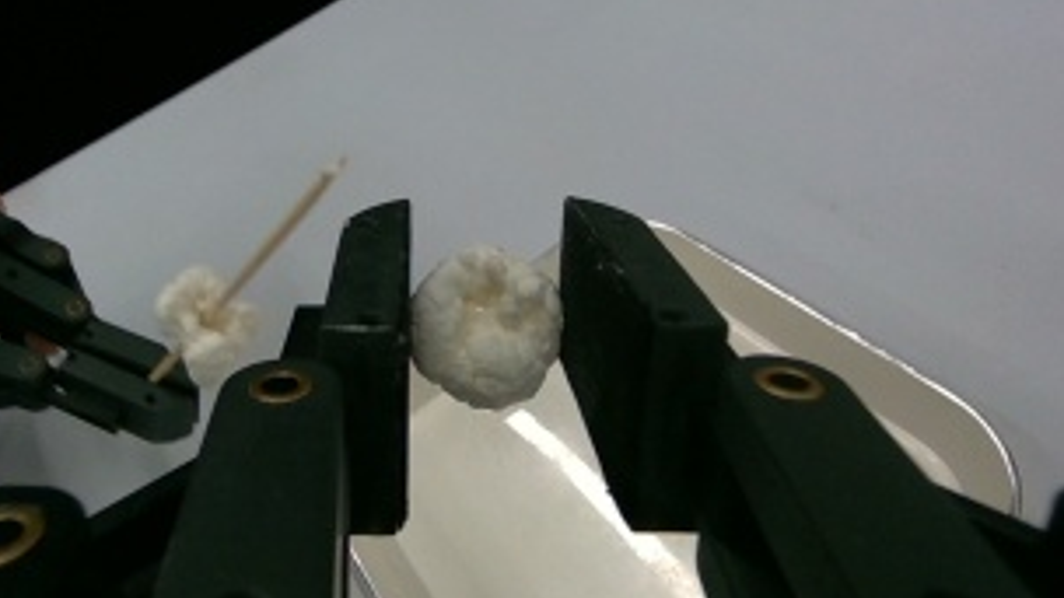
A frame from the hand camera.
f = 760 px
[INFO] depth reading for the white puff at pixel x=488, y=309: 9cm
